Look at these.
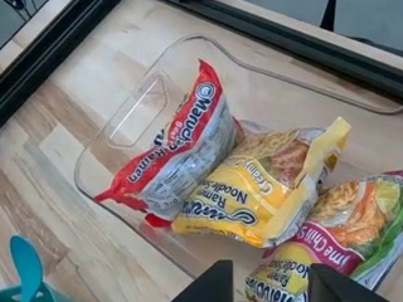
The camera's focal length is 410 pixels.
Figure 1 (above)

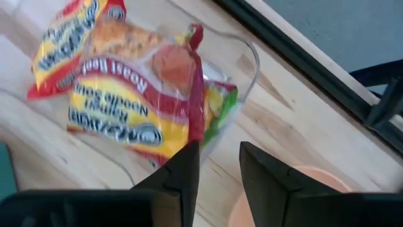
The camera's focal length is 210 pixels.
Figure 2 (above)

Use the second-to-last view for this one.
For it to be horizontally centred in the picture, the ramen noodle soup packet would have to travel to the left.
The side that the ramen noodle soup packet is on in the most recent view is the left.
